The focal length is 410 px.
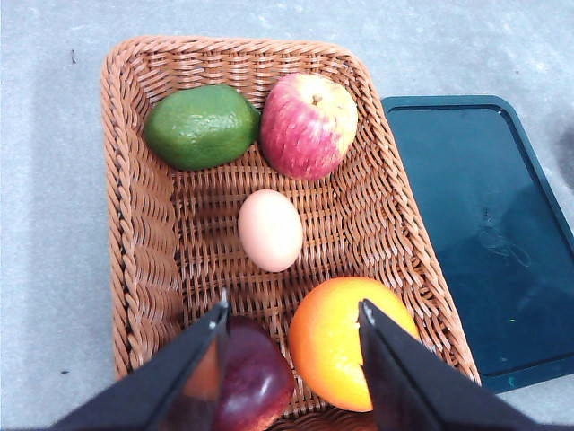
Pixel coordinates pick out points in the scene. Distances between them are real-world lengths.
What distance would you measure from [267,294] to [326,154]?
0.107 metres

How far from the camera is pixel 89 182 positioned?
0.303 meters

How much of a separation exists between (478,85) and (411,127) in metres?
0.117

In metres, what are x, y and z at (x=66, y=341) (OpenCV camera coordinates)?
(-0.145, 0.079, 0.257)

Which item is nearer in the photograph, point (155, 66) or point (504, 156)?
point (155, 66)

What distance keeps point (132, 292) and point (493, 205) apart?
0.318 m

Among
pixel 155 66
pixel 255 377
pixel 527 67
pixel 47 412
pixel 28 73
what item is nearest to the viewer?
pixel 255 377

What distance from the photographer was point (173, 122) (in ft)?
0.883

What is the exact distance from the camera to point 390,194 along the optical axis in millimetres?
295

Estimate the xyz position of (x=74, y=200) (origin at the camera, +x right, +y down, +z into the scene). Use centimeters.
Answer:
(-16.1, -1.0, 29.5)

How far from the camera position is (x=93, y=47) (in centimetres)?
35.4

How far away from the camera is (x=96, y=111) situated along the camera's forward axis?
329 mm

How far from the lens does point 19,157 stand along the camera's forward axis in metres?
0.299

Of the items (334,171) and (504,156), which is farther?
(504,156)

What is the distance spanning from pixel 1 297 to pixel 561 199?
477 millimetres

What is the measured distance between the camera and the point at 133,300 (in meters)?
0.214

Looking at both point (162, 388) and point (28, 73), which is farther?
point (28, 73)

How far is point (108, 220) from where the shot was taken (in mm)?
231

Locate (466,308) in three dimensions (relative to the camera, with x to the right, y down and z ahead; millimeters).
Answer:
(135, 75, 328)

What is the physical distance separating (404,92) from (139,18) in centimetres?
26.4

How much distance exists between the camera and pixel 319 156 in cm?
28.7

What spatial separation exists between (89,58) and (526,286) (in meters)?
0.420

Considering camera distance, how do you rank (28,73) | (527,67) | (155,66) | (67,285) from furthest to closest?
(527,67), (28,73), (155,66), (67,285)
